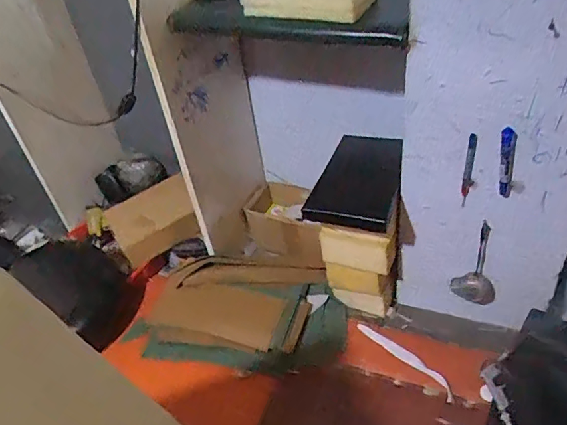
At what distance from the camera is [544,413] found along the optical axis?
84.1 centimetres

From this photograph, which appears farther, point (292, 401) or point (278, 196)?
point (278, 196)

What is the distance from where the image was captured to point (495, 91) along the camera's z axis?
719 millimetres

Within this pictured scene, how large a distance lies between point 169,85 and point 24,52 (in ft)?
1.510

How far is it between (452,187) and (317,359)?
1.510 feet

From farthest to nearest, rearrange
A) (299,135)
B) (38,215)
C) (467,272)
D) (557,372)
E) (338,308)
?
1. (38,215)
2. (299,135)
3. (338,308)
4. (467,272)
5. (557,372)

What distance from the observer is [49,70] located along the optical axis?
1.218 m

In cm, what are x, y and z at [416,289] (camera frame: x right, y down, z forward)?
(29.8, 17.4, 106.8)

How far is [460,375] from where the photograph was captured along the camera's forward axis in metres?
0.953

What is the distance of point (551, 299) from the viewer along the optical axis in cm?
92.5

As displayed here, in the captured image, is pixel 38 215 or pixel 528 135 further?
pixel 38 215

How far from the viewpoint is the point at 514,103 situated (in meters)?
0.716

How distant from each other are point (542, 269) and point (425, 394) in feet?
1.096

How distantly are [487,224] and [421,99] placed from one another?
27.1 centimetres

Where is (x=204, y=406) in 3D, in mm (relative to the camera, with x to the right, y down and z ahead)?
(-163, 402, 1008)

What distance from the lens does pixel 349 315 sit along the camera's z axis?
1.082 metres

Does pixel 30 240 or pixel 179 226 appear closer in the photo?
pixel 179 226

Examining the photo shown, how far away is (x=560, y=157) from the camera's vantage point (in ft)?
2.412

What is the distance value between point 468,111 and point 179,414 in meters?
0.812

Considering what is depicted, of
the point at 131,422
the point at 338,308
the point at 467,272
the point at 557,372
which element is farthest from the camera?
the point at 338,308

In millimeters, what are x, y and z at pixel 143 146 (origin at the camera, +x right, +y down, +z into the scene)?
(-405, -192, 1422)

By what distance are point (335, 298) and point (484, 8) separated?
0.686 meters

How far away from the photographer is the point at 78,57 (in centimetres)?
128.6
